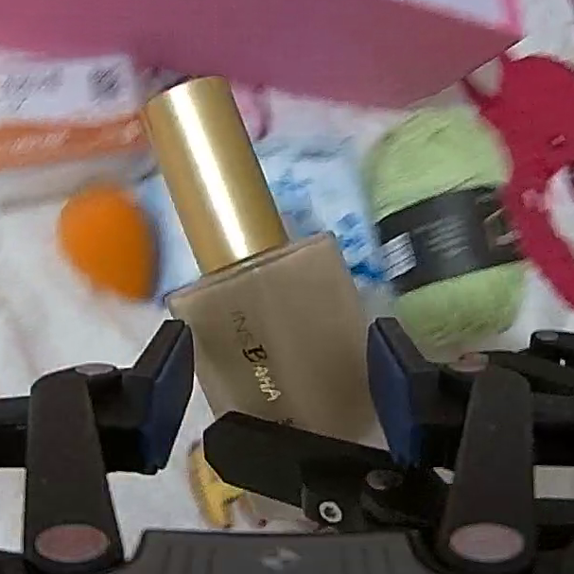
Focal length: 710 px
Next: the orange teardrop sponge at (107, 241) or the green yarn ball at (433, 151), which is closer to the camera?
orange teardrop sponge
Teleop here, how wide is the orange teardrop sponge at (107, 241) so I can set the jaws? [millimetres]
41
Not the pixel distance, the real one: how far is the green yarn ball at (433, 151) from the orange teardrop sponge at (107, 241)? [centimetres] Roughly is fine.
16
